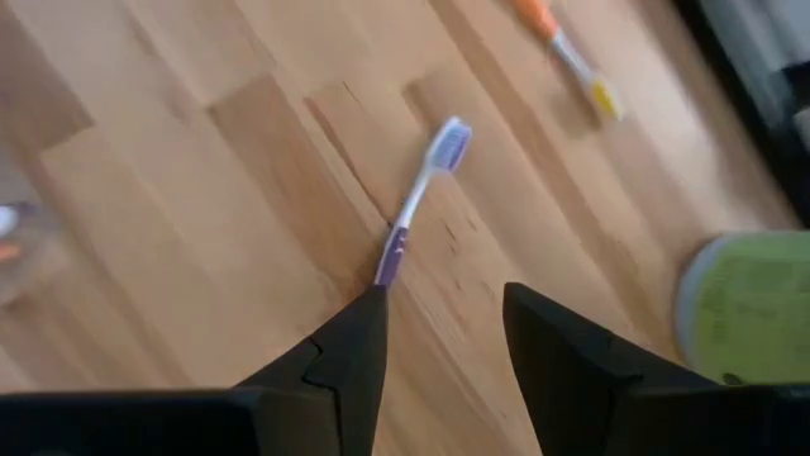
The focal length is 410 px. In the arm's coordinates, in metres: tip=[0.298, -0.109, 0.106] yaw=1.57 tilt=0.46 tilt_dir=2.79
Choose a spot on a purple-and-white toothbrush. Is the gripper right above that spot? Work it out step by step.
Purple-and-white toothbrush: pixel (394, 243)
Spot straight below the gripper: (398, 276)
Offset right in the image ≈ -0.003 m
Offset up in the image ≈ 0.017 m
Image right, in the arm's axes = (cos(yaw), sin(yaw)) = (cos(1.57), sin(1.57)) = (0.001, 1.000)
Image up, in the arm's axes = (-sin(yaw), cos(yaw)) = (-1.000, 0.001)
Move = offset right × image right + offset up × image up = -0.003 × (0.001, 1.000) + 0.017 × (-1.000, 0.001) = (-0.017, -0.003) m
Target = tip + move = (0.298, -0.109) + (-0.017, -0.003) = (0.281, -0.112) m
Distance to move = √((-0.017)² + (-0.003)²) = 0.017 m
Lined up (within 0.02 m)? 0.017 < 0.02, so yes
